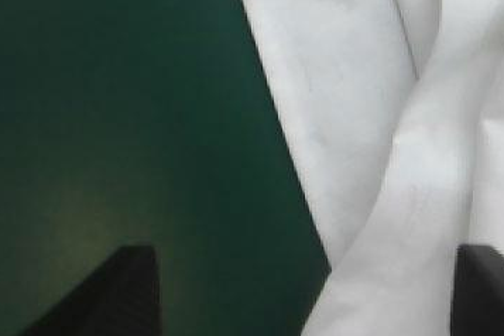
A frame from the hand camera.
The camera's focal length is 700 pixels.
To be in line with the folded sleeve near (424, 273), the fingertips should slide 0.041 m right.
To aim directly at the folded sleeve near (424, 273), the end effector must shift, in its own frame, down.
